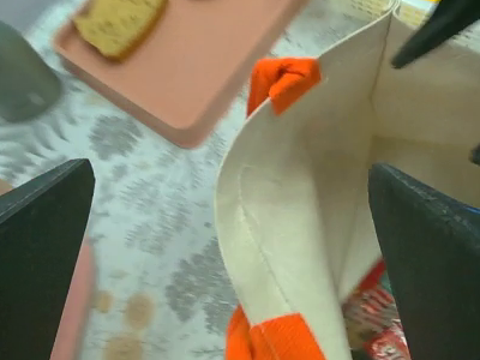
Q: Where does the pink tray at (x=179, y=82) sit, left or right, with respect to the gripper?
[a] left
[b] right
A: [a]
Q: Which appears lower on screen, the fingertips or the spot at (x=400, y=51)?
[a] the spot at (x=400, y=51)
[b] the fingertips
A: [b]
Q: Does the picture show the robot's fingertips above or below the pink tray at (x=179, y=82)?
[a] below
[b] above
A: [a]
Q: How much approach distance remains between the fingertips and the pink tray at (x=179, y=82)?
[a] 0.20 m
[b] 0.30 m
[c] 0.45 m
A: [b]
